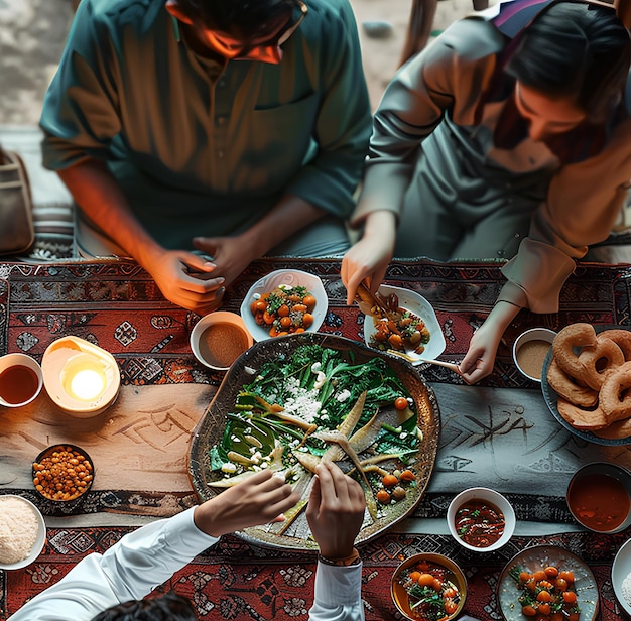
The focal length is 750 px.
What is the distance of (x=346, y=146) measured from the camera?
8.43ft

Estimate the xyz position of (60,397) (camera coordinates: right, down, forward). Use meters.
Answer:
(-0.84, 0.29, 2.47)

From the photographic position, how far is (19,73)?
3145mm

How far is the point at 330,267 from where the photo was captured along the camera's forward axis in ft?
9.09

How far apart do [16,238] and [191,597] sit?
140 cm

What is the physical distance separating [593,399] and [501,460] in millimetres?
365

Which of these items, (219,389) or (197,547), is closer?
(197,547)

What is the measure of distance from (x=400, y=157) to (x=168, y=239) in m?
0.88

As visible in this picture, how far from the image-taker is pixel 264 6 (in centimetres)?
180

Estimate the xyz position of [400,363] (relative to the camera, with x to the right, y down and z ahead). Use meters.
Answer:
(0.29, 0.18, 2.56)

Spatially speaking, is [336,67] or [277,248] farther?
[277,248]

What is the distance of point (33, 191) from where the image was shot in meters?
2.85

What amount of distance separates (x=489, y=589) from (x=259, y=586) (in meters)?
0.73

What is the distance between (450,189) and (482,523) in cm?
115

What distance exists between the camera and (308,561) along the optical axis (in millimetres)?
2389

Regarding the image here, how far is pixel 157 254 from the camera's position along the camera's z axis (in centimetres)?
257

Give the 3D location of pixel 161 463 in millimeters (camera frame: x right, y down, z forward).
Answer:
(-511, 508, 2496)

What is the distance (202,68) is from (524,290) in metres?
1.29

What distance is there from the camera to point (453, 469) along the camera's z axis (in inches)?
99.4

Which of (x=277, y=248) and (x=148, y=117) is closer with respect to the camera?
(x=148, y=117)

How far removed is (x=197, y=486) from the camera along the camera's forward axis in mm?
2395
